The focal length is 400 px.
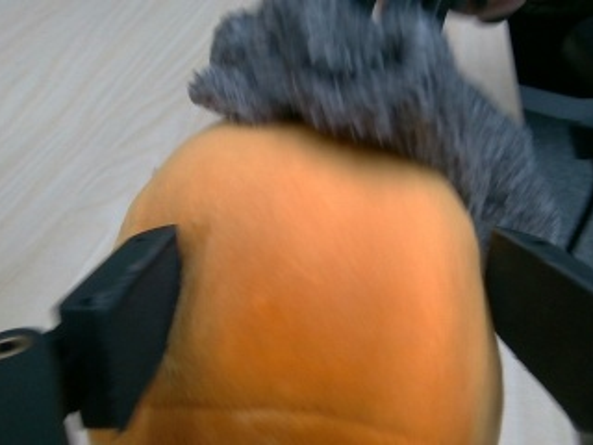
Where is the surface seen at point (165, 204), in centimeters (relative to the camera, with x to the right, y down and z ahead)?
(-3.1, -0.4, 9.7)

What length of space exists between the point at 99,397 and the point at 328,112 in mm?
74

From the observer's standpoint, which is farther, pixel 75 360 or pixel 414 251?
pixel 414 251

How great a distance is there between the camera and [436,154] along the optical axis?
99mm

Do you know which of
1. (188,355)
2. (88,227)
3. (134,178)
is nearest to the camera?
(188,355)

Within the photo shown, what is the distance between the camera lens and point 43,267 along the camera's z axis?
7.91 inches

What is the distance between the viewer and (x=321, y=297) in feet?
0.263

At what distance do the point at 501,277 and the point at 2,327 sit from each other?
0.204 metres

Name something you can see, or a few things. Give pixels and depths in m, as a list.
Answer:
- ball (312, 297): 0.080 m

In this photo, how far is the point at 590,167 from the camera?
1205 millimetres

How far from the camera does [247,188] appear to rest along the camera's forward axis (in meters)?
0.090

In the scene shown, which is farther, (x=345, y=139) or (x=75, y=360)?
(x=345, y=139)

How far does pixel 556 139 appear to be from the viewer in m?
1.290

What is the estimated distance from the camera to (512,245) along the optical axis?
0.090 m

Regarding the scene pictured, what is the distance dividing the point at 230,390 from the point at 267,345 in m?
0.011

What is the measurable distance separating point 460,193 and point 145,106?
246 millimetres

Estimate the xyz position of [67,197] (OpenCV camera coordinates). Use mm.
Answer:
(-132, -14, 231)

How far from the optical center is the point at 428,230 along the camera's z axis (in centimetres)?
8.8
